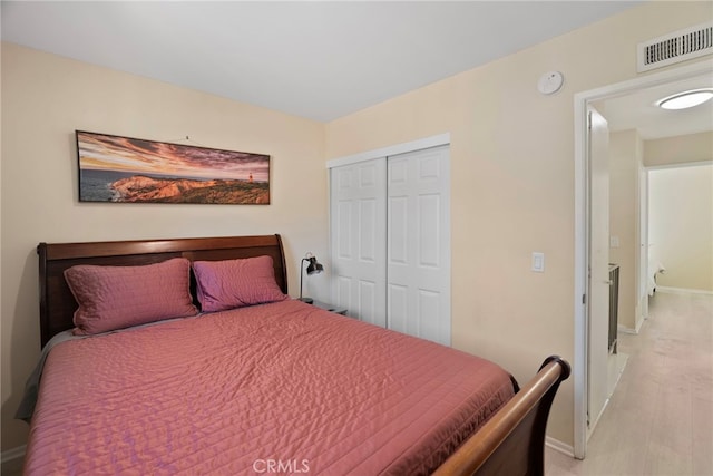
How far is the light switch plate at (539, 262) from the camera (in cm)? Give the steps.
Endpoints: (538, 252), (538, 272)
Physical size ≈ 12.5 cm
Apparent size = 272 - 252 = 20 px
Focal length ≈ 320 px
Depth = focal length * physical size / apparent size = 320 * 12.5 / 20 = 200.0 cm
